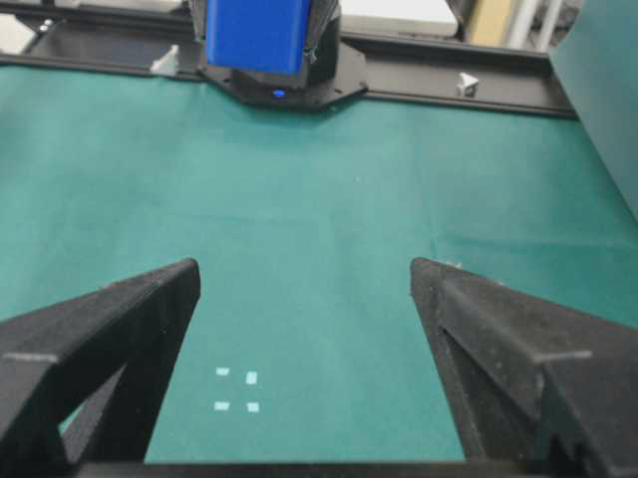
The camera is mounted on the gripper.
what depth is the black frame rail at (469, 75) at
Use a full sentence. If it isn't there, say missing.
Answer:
From the look of it, the black frame rail at (469, 75) is 791mm from the camera.
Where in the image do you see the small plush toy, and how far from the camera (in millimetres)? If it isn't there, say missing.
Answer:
missing
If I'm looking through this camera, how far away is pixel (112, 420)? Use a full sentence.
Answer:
The depth of pixel (112, 420) is 120mm.
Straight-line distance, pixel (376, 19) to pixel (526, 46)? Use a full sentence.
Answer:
The actual distance between pixel (376, 19) and pixel (526, 46) is close to 1034mm.
